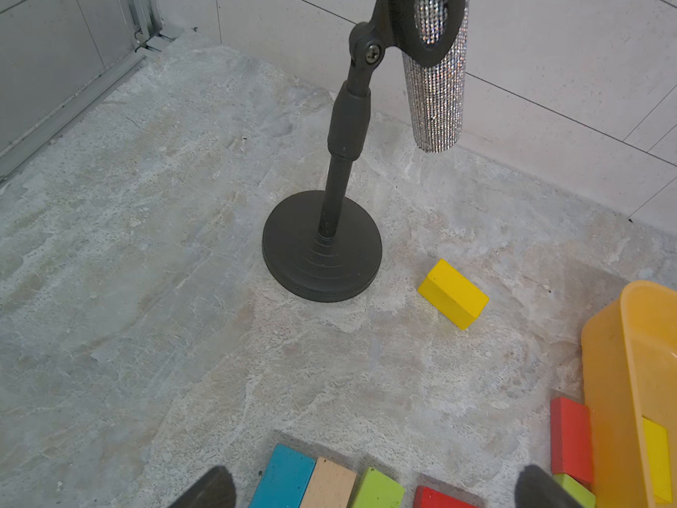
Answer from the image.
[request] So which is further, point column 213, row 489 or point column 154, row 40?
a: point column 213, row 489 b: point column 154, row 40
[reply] b
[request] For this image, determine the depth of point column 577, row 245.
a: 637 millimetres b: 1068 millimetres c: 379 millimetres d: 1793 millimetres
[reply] c
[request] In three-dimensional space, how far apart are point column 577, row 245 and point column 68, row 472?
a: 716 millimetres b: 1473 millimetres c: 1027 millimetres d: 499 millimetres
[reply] d
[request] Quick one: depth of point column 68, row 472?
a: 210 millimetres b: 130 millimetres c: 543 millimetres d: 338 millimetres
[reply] a
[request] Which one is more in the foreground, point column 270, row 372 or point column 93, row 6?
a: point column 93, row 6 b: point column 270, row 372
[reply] b
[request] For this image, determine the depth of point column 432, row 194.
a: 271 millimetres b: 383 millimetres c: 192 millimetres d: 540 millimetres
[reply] b
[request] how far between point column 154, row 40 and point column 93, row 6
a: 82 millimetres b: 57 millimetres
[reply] b
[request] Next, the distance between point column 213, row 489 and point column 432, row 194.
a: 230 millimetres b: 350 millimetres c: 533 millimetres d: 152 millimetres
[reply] b
